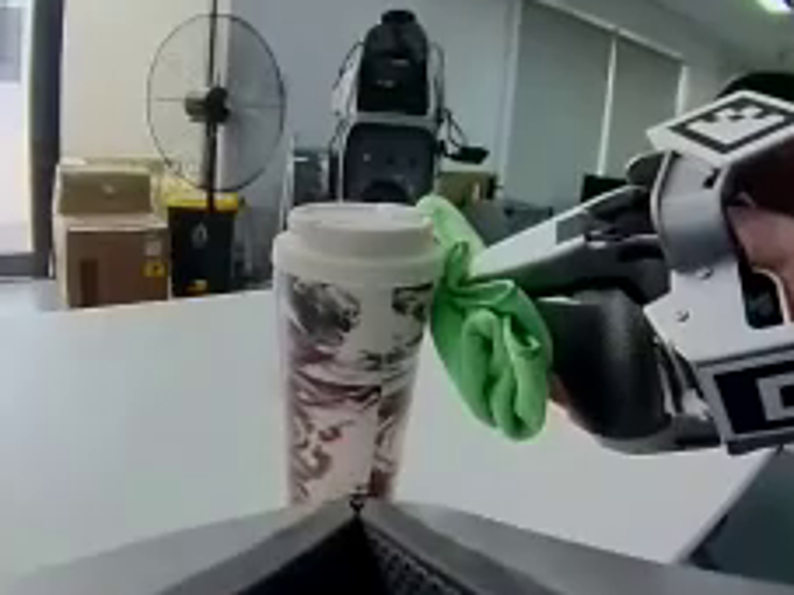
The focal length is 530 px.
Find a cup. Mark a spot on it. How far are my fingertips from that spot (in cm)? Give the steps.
Where the fingertips would meet: pixel (386, 485), depth ~ 11.0 cm
Cup: pixel (351, 351), depth ~ 25.1 cm
Ahead = object depth - fingertip depth = 25.1 - 11.0 = 14.1 cm
Right of the fingertips ~ -0.7 cm
Down from the fingertips ~ -0.1 cm
Total distance = sqrt(ahead**2 + right**2 + down**2) = sqrt(14.1**2 + (-0.7)**2 + (-0.1)**2) = 14.1 cm
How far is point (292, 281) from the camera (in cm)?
25.8
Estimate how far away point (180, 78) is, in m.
2.916
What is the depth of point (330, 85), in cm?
331.3
